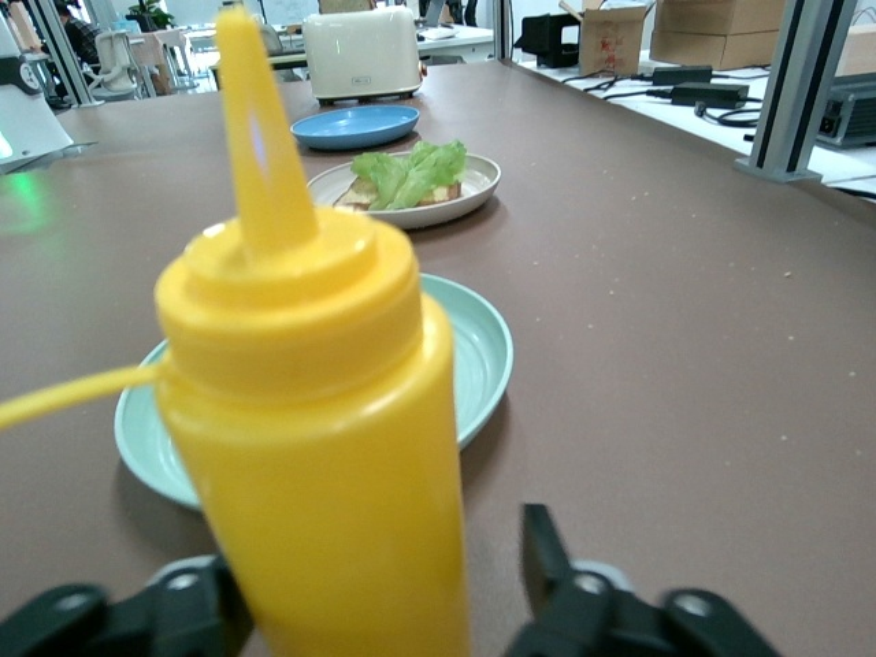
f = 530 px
If this scene were split into depth-ordered layers for compositing, would the layer for the yellow squeeze bottle @ <305, 382> sit above the layer for the lettuce?
Answer:
Yes
Plotting raw top-origin pixel (x, y) centers on a standard y-up chart, which point sits nearer the chart's bottom, the lettuce or the yellow squeeze bottle @ <305, 382>?
Answer:
The lettuce
To get rid of the yellow squeeze bottle @ <305, 382> with a single half-width crop, which side should I cut away, left or right?
Answer:
Left
A curtain is lowered over the photo from its top edge. Which of the lettuce or the yellow squeeze bottle @ <305, 382> gets covered first?
Answer:
The lettuce
If the camera were focused on the lettuce, would switching to the yellow squeeze bottle @ <305, 382> mean focusing farther away?
Answer:
No
